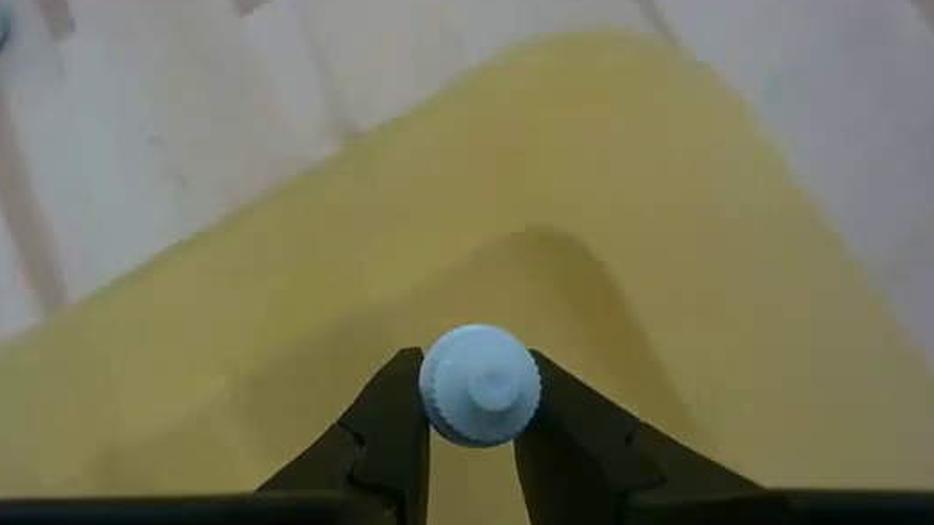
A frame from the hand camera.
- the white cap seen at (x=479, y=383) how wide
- Roughly 17 mm.
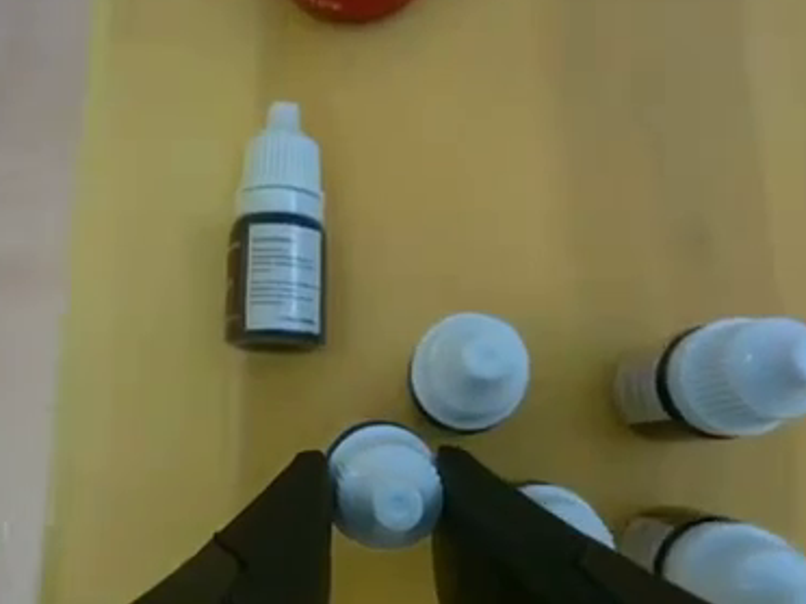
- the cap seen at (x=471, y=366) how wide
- Roughly 20 mm.
